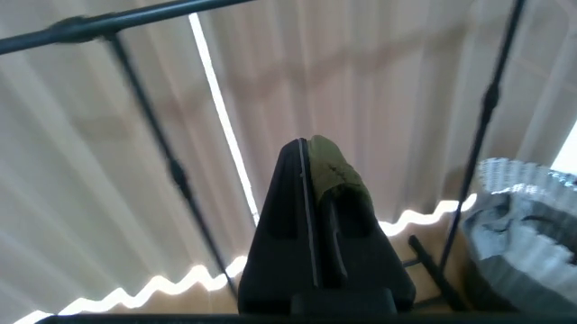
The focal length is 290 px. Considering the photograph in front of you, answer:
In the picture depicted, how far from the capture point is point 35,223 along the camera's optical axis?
936 millimetres

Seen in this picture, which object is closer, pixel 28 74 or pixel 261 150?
pixel 28 74

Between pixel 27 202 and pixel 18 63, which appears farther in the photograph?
pixel 27 202

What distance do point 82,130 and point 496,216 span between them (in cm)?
110.5

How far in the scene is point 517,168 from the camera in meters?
0.941

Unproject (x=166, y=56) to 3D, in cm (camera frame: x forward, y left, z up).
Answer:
(74.2, 29.9, 26.5)

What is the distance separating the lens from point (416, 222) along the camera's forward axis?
1306 mm

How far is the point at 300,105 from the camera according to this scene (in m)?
0.873

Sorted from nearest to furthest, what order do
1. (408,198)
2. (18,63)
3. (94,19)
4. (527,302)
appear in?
(94,19)
(18,63)
(527,302)
(408,198)

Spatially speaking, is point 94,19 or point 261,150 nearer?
point 94,19

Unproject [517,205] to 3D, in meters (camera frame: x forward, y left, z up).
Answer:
(0.705, -0.573, -0.112)

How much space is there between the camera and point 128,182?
2.991ft

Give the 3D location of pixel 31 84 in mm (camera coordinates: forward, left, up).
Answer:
(690, 599, 180)

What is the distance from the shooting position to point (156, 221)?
1039 mm

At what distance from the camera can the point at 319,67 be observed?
82.4cm

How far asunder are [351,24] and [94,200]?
951 mm

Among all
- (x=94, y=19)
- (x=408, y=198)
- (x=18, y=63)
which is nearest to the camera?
(x=94, y=19)

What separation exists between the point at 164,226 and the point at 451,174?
115.7 centimetres

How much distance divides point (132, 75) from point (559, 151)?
1656 mm

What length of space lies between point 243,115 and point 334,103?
0.895 ft

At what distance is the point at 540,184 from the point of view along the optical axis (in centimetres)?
92.4

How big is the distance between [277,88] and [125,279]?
101.4 cm

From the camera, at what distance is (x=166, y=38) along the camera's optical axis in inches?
27.92
